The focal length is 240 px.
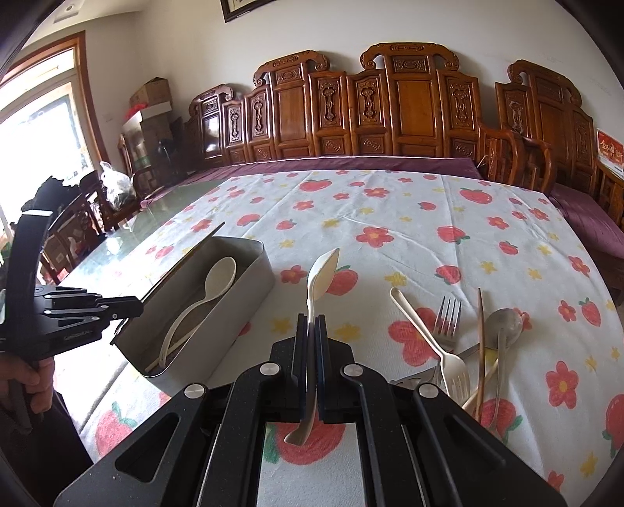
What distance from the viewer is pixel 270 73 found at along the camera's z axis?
3.721 ft

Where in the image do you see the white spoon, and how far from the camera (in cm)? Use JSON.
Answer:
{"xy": [322, 273], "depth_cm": 16.0}

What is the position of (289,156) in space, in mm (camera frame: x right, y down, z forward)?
(-127, -652, 1359)

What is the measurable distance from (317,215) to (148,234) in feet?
1.609

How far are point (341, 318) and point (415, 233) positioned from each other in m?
0.193

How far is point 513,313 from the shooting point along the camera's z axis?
0.175 metres

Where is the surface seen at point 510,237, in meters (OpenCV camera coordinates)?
(0.330, -0.042, 0.293)

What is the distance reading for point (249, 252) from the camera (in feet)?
1.029

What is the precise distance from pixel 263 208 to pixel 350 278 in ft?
0.976

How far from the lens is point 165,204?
767mm

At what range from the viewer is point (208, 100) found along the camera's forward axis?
139.6 cm

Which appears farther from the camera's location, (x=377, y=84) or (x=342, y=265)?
(x=377, y=84)

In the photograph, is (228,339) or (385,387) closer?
(385,387)

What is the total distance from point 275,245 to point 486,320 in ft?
1.042

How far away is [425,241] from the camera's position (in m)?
0.324

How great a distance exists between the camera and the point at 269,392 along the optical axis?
7.3 centimetres

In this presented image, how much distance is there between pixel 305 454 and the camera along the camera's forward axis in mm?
144

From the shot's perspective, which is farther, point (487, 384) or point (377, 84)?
point (377, 84)
